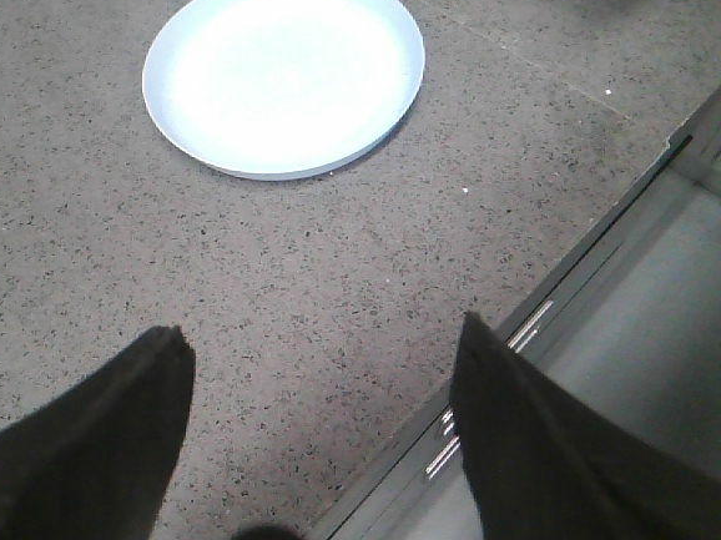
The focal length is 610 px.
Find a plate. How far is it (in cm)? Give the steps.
Pixel: (290, 67)
Edges: (142, 73), (422, 73)
Span in the image = 422 - 142 = 280 px
True span: about 18.2 cm
Depth = focal length * true span / span in the image = 610 * 18.2 / 280 = 39.6 cm
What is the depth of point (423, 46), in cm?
39.6
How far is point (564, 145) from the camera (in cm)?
36.7
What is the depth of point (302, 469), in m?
0.286
